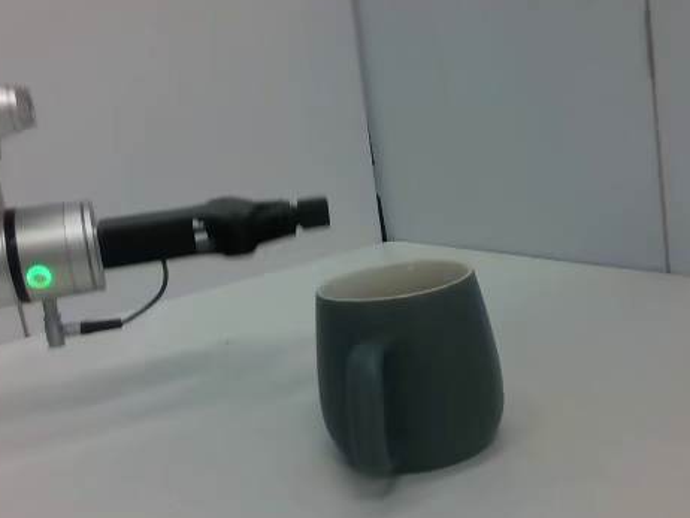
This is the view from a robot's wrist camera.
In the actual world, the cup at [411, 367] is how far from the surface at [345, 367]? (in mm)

~32 millimeters

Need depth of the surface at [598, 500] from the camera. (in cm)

Its depth is about 38.4 centimeters.

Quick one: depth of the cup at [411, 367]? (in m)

Maybe 0.429 meters.

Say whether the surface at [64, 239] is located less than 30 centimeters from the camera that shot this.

no

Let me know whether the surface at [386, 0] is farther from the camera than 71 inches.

no

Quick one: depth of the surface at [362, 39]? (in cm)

The camera is 99.5 centimeters from the surface at [362, 39].

